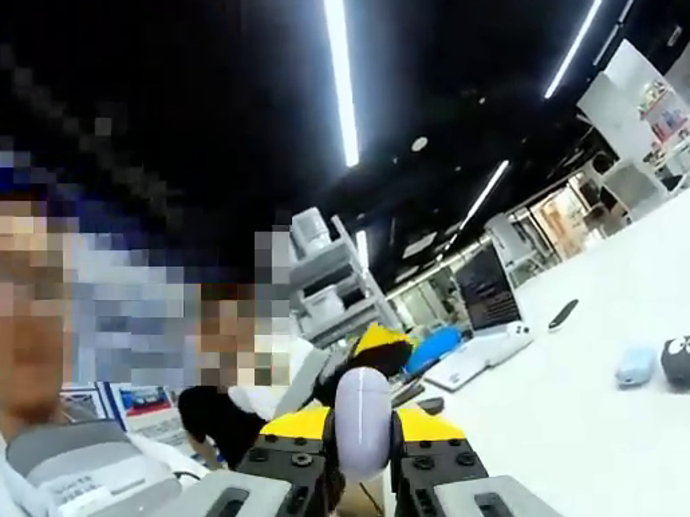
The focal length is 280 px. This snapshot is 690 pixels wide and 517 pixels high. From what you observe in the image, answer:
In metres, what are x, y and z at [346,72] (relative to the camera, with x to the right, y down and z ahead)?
(-0.016, -1.345, 1.728)

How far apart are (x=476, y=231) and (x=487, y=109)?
3098 mm

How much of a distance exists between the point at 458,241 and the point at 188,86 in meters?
5.403

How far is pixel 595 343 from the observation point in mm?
287

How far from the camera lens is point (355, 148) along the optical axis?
101.81 inches

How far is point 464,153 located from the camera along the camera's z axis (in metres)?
3.579

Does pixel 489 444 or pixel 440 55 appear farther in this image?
pixel 440 55

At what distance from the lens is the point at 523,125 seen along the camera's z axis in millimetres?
3363

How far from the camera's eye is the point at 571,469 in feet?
0.415

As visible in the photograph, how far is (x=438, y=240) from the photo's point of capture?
5.335 metres

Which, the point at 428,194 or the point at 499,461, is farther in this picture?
the point at 428,194

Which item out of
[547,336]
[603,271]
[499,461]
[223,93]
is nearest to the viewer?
[499,461]

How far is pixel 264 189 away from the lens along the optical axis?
2.736m

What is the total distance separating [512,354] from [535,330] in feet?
0.370

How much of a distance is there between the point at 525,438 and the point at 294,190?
2984mm

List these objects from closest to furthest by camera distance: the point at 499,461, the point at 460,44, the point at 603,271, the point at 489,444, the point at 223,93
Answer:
the point at 499,461
the point at 489,444
the point at 603,271
the point at 223,93
the point at 460,44

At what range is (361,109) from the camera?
7.647 feet

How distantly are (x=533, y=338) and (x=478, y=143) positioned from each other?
3.775 metres

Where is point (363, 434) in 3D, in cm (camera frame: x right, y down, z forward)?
(0.6, 6.2, 8.5)

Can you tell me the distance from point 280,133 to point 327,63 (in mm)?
728

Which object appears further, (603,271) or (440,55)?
(440,55)

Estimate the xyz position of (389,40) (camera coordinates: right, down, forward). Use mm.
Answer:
(302, -1721, 1716)

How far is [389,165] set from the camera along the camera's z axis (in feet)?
10.641
